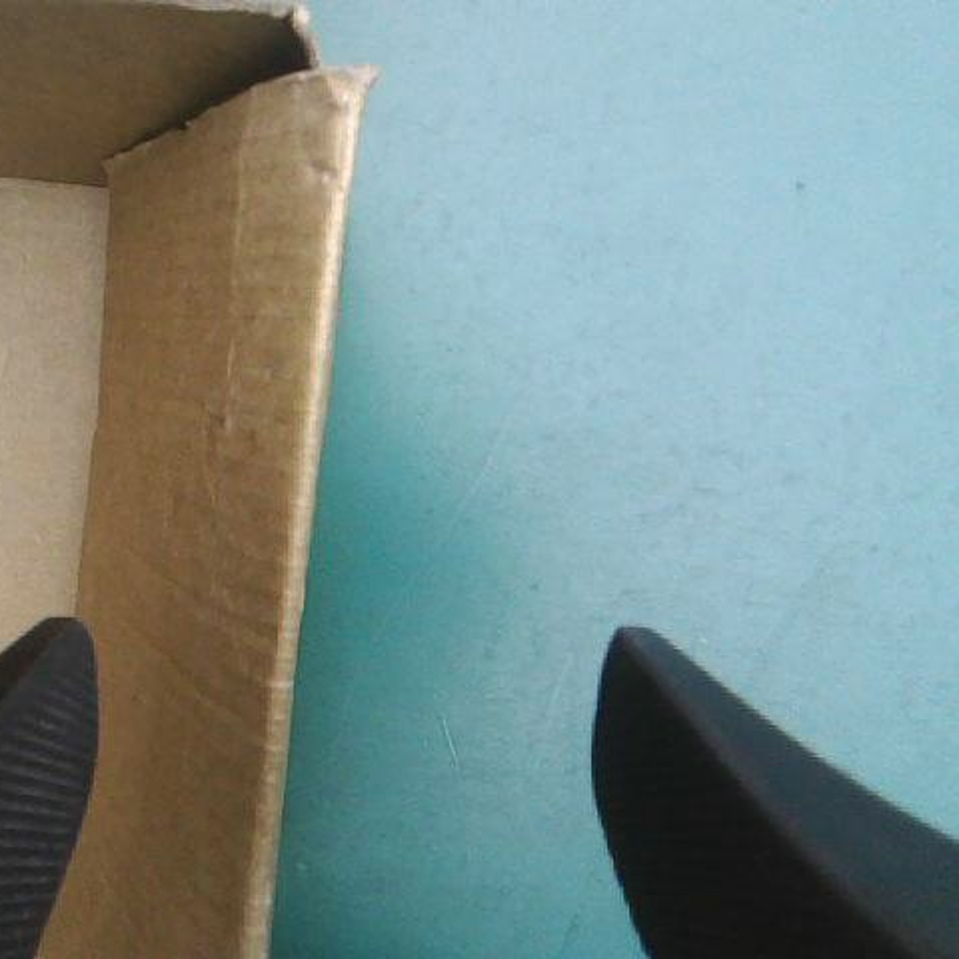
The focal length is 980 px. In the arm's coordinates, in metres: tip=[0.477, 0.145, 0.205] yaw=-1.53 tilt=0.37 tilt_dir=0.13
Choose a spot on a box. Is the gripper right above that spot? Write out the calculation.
Box: pixel (20, 240)
Going straight down, the gripper lands at: (357, 570)
Gap right in the picture ≈ -0.079 m
Gap up in the picture ≈ 0.076 m
Picture right, in the arm's axes = (cos(yaw), sin(yaw)) = (cos(-1.53), sin(-1.53)) = (0.041, -0.999)
Picture up, in the arm's axes = (-sin(yaw), cos(yaw)) = (0.999, 0.041)
Move = gap right × picture right + gap up × picture up = -0.079 × (0.041, -0.999) + 0.076 × (0.999, 0.041) = (0.073, 0.082) m
Goal = tip + move = (0.477, 0.145) + (0.073, 0.082) = (0.550, 0.227) m
Length of the move = √(0.073² + 0.082²) = 0.110 m
Lined up (within 0.02 m)? 0.110 ≥ 0.02, so no
